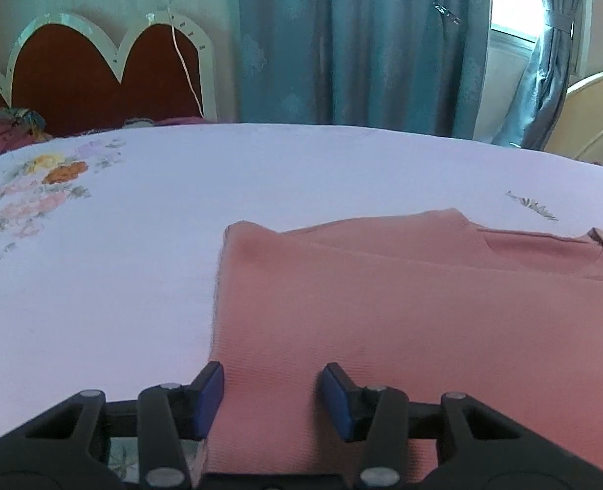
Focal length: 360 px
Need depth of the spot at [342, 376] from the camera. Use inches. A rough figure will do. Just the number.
5

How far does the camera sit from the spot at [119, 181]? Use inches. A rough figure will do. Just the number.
13

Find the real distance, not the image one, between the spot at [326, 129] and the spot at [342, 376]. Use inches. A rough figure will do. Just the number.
15

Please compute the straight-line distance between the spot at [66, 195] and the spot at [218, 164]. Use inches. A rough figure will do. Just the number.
6

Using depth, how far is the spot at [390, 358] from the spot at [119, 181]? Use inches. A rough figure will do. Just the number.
12

